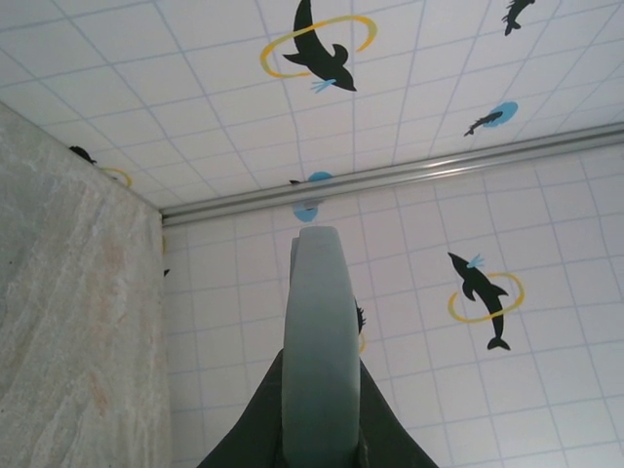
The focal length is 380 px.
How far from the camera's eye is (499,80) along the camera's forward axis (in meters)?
0.523

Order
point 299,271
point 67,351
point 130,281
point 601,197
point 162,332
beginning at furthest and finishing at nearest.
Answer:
1. point 601,197
2. point 162,332
3. point 130,281
4. point 67,351
5. point 299,271

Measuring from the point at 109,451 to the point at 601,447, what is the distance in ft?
2.377

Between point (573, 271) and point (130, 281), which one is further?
point (573, 271)

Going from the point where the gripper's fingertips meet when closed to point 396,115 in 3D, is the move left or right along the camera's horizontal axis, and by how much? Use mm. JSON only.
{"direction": "right", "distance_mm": 126}

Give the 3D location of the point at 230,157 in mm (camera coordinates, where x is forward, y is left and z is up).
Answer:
(608, 128, 125)

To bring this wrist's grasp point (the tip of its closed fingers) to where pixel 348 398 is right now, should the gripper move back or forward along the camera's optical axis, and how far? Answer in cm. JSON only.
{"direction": "back", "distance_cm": 3.2}

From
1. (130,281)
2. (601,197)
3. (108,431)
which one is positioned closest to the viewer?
(108,431)

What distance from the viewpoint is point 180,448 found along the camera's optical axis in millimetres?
664

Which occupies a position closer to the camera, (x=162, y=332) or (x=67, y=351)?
(x=67, y=351)

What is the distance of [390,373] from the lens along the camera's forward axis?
66.3cm

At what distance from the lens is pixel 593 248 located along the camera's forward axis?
0.678 metres

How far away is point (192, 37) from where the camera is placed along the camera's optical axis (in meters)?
0.375

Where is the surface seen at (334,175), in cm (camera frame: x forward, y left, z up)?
(73.1, -4.6, 11.6)

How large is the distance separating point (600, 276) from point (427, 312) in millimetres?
308

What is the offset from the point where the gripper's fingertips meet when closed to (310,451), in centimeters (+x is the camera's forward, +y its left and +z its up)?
(-3.6, 0.1, -0.1)

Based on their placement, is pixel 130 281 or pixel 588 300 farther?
pixel 588 300

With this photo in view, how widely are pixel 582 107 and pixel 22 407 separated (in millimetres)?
856

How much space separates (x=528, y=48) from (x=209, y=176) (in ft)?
1.645

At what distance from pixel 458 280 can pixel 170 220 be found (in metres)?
0.559

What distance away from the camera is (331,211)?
0.747 metres

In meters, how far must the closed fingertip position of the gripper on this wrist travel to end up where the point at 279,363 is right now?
0.017

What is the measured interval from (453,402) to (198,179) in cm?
57.9

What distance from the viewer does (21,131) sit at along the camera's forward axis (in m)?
0.407

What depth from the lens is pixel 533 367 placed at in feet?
2.107

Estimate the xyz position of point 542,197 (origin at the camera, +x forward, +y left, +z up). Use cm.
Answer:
(70.9, -43.4, 7.2)

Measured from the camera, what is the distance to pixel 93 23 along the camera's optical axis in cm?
34.2
